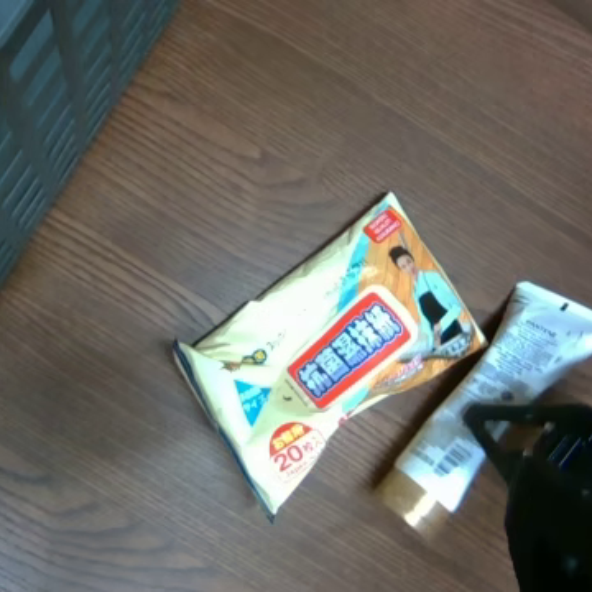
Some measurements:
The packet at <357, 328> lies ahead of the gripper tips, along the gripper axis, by 0.25 meters.
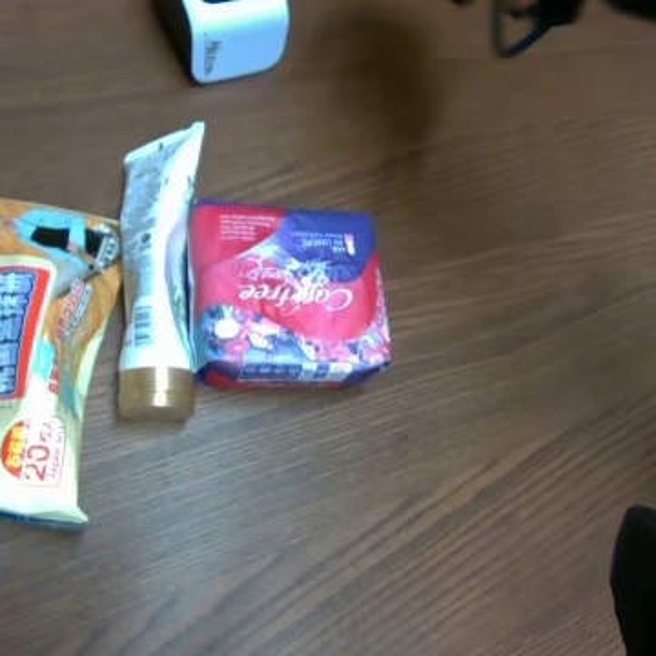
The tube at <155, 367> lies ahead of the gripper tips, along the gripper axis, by 0.24 meters.
